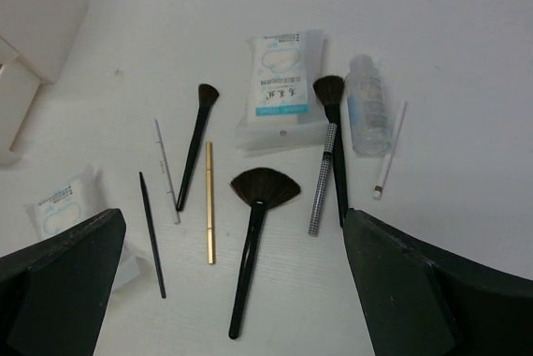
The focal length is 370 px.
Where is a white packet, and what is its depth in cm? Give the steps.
Position in the image: (285, 117)
Edges: (276, 35), (282, 148)
Apparent size = sqrt((282 - 276)^2 + (148 - 35)^2) = 113 px
True size ≈ 14.3 cm
Depth = focal length * true size / apparent size = 370 * 14.3 / 113 = 46.8 cm
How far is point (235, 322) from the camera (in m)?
0.375
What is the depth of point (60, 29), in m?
0.572
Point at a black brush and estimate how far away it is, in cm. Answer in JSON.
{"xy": [263, 187], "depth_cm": 42.3}
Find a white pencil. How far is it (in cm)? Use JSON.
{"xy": [387, 159], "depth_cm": 40.8}
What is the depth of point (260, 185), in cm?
42.5
